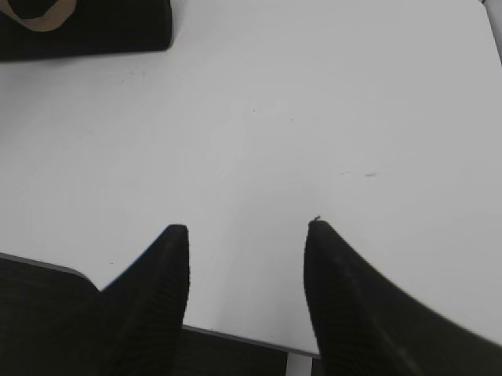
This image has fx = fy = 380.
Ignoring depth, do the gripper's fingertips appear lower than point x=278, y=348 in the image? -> No.
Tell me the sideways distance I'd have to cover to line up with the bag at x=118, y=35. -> Close to 4.8 in to the left.
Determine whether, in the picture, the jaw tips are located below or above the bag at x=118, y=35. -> The jaw tips appear below the bag at x=118, y=35 in the picture.
